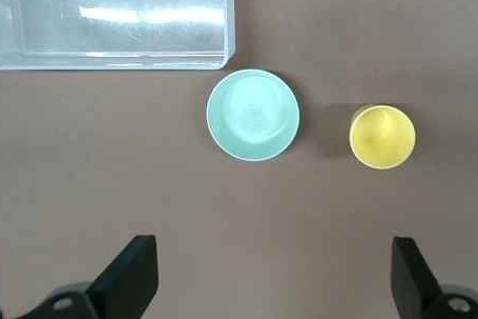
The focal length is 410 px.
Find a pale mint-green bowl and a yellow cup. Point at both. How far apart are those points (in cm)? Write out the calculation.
Pale mint-green bowl: pixel (252, 107), depth ~ 56.1 cm
Yellow cup: pixel (381, 130), depth ~ 54.9 cm
Gap in the image plane ~ 17.8 cm
Depth gap = 56.1 - 54.9 = 1.2 cm
Straight-line distance = sqrt(gap in the image plane**2 + depth gap**2) = sqrt(17.8**2 + 1.2**2) = 17.8 cm
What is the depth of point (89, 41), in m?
0.55
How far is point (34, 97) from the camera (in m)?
0.57
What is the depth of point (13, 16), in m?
0.55
